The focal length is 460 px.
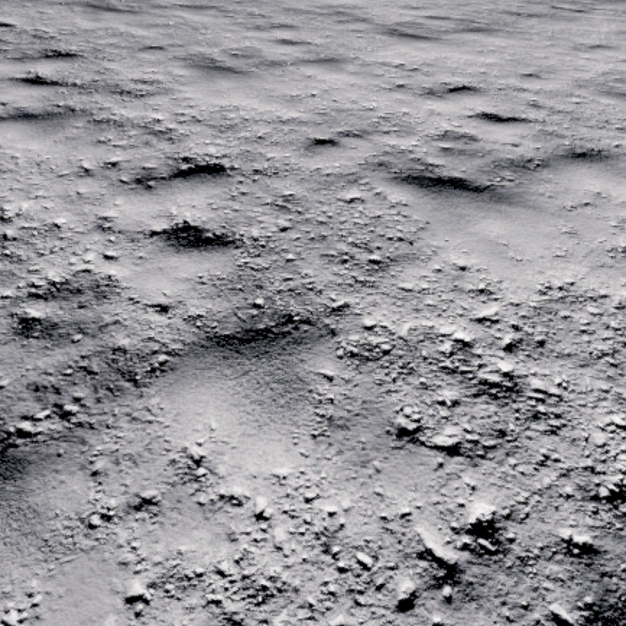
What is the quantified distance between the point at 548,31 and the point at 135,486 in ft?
36.4

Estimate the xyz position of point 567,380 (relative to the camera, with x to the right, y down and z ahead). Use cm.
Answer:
(140, 36, 267)

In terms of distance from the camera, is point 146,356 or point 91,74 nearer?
point 146,356

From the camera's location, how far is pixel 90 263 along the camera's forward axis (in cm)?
324

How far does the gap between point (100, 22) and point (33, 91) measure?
3.36 meters

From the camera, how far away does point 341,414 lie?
2.50 m

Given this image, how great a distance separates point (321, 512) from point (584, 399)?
1.53 metres

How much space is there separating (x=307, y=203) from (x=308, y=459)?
7.55 feet

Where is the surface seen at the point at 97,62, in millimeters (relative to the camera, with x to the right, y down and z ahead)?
(-3109, -3608, 6182)

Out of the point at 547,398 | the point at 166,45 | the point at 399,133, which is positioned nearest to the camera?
the point at 547,398

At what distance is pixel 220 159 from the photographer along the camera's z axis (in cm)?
439

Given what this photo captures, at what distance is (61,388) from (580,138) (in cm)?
563

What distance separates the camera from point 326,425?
2.45m

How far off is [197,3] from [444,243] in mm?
8974

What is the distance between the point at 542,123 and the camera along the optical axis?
5395mm

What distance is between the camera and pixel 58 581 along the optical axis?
1.92 metres

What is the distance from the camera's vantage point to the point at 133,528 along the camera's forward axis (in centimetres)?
207

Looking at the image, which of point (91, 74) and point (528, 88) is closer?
point (91, 74)

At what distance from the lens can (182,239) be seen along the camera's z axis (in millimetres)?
3494

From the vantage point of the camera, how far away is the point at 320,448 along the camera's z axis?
236 centimetres

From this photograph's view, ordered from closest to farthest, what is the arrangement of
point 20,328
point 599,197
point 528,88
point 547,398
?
point 547,398 → point 20,328 → point 599,197 → point 528,88

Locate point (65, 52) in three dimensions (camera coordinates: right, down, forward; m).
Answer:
(-3.70, -3.89, 6.38)

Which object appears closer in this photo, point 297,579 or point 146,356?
point 297,579
